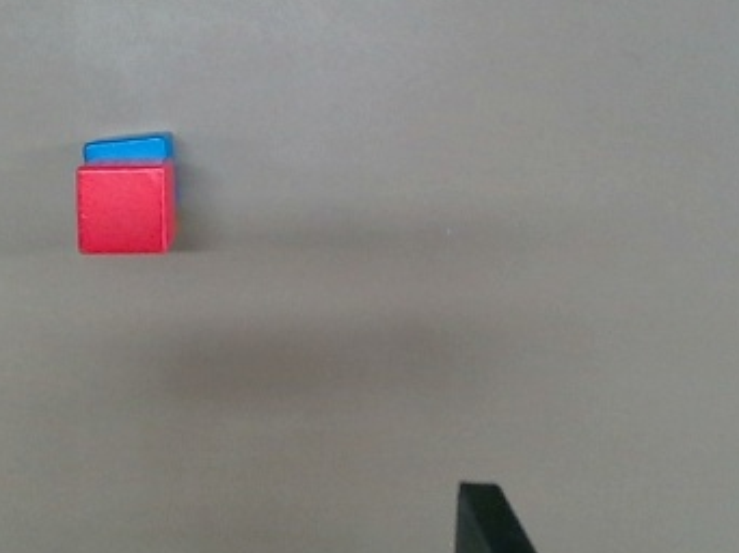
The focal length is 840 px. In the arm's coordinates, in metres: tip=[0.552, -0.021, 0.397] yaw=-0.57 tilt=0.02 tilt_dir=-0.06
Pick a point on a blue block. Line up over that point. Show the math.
Blue block: pixel (154, 147)
Going straight down, the gripper lands at: (243, 221)
Error right in the picture ≈ -0.052 m
Error up in the picture ≈ 0.052 m
Picture right, in the arm's axes = (cos(yaw), sin(yaw)) = (cos(-0.57), sin(-0.57)) = (0.842, -0.540)
Picture up, in the arm's axes = (-sin(yaw), cos(yaw)) = (0.540, 0.842)
Move = error right × picture right + error up × picture up = -0.052 × (0.842, -0.540) + 0.052 × (0.540, 0.842) = (-0.016, 0.072) m
New position = tip + move = (0.552, -0.021) + (-0.016, 0.072) = (0.536, 0.051) m
Distance to move = √((-0.016)² + 0.072²) = 0.074 m
Lined up before the move (within 0.02 m)? 0.074 ≥ 0.02, so no
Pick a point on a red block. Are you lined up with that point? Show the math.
Red block: pixel (126, 201)
Going straight down, the gripper lands at: (243, 221)
Error right in the picture ≈ -0.063 m
Error up in the picture ≈ 0.025 m
Picture right, in the arm's axes = (cos(yaw), sin(yaw)) = (cos(-0.57), sin(-0.57)) = (0.842, -0.540)
Picture up, in the arm's axes = (-sin(yaw), cos(yaw)) = (0.540, 0.842)
Move = error right × picture right + error up × picture up = -0.063 × (0.842, -0.540) + 0.025 × (0.540, 0.842) = (-0.040, 0.055) m
New position = tip + move = (0.552, -0.021) + (-0.040, 0.055) = (0.512, 0.034) m
Distance to move = √((-0.040)² + 0.055²) = 0.068 m
Lined up (within 0.02 m)? 0.068 ≥ 0.02, so no
